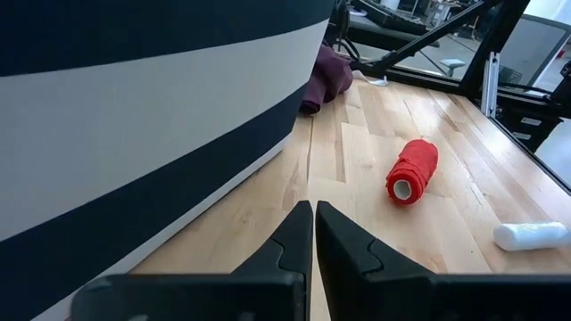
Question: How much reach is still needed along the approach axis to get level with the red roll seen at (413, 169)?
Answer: 7.5 in

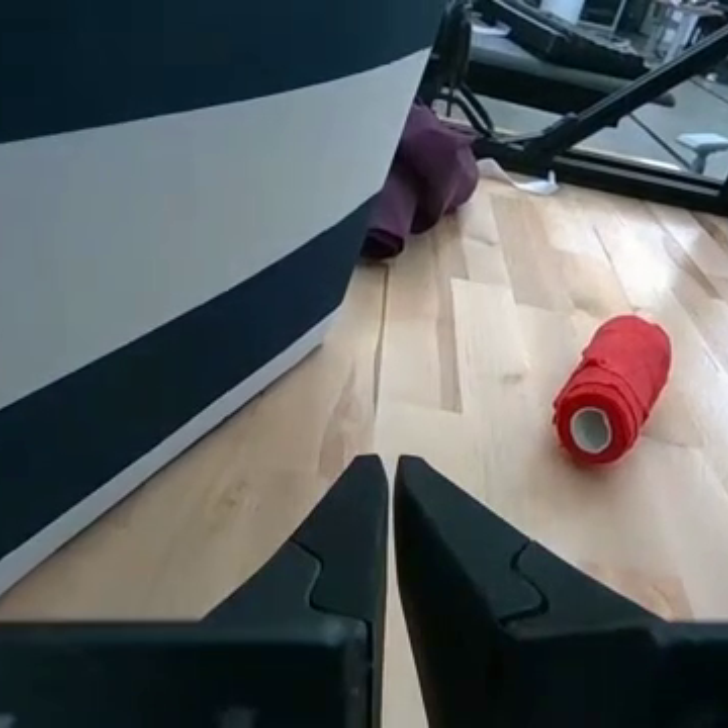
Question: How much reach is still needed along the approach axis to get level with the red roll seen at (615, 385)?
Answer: 7.5 in

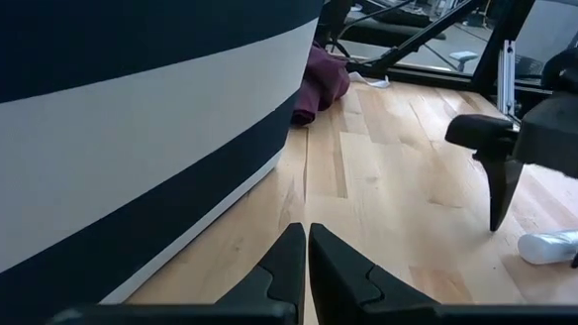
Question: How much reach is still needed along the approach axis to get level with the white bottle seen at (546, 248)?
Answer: 5.6 in

